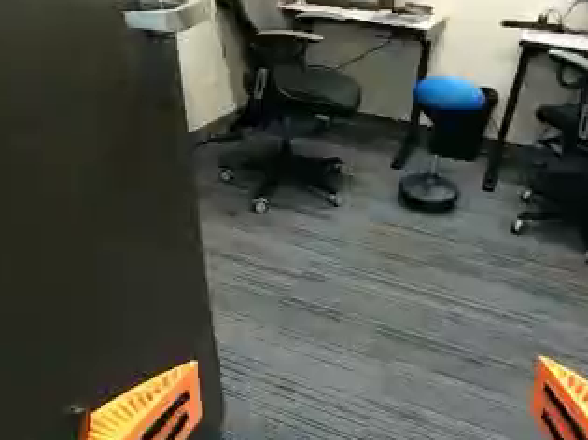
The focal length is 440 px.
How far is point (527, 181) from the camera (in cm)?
264.8
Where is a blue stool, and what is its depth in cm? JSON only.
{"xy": [458, 107], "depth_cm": 192.6}
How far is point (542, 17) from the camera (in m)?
2.366
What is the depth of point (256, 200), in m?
2.074
